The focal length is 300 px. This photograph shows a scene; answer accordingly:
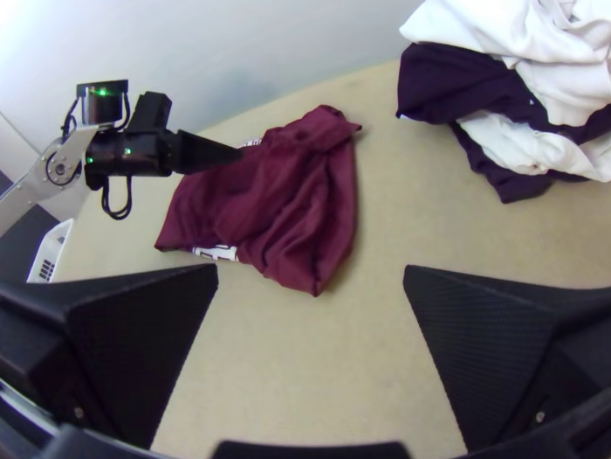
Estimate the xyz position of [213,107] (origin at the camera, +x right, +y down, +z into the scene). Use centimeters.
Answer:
(-24.5, -31.6, 71.5)

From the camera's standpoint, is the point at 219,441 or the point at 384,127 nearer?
the point at 219,441

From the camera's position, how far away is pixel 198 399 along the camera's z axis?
0.297 metres

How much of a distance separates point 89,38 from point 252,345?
815 mm

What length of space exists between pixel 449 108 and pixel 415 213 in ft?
0.386

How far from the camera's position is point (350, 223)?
32.1 cm

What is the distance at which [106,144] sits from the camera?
11.75 inches

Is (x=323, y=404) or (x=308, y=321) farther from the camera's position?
(x=308, y=321)

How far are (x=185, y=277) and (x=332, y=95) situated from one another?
0.469 metres

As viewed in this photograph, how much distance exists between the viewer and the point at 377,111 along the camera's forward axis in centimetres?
41.0

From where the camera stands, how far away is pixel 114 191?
70.8 cm

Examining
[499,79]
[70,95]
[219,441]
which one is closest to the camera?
[499,79]

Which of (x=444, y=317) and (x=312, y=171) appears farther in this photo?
(x=312, y=171)

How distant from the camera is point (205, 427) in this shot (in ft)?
0.900

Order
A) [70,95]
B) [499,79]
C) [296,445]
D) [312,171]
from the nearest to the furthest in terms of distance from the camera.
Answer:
[499,79] < [296,445] < [312,171] < [70,95]

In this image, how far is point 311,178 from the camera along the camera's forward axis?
0.357 meters

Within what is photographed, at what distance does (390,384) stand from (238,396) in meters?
0.159

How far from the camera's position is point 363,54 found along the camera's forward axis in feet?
1.862

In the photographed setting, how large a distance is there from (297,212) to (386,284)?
0.125 m

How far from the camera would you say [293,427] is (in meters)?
0.242

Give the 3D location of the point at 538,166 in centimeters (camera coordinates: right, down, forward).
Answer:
(22.1, -5.3, 21.7)

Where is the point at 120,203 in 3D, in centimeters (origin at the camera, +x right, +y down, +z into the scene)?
(-46.0, -5.3, 64.4)

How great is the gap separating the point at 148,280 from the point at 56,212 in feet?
6.208
